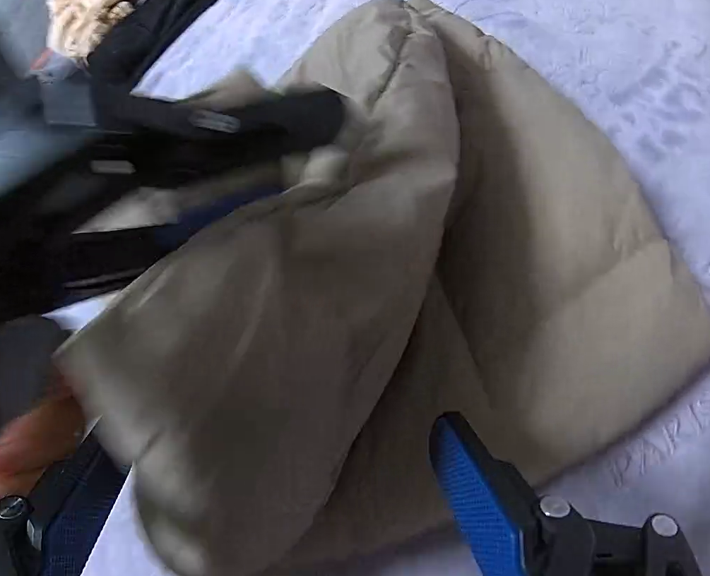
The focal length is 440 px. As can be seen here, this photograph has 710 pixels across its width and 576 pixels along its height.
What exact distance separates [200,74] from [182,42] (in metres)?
0.129

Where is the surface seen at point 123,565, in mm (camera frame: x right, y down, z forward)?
(-206, 264, 302)

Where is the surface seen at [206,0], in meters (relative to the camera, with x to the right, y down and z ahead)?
(-0.205, -0.447, 0.530)

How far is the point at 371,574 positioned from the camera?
186 millimetres

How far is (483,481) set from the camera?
0.278ft

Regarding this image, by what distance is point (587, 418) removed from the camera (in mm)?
145

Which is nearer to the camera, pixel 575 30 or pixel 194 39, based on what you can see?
pixel 575 30

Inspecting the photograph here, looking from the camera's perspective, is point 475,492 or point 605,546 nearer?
point 605,546

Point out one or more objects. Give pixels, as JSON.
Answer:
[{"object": "beige puffer jacket", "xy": [362, 259]}]

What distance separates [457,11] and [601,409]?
0.290m

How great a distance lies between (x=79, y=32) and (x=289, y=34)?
0.761 meters

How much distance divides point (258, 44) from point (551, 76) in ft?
1.035

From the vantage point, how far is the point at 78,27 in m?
0.735

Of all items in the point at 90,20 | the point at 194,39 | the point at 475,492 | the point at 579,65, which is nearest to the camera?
the point at 475,492

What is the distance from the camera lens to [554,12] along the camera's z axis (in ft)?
0.770

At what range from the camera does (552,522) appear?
6.8cm

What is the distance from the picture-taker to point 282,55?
378mm

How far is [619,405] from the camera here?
0.140m
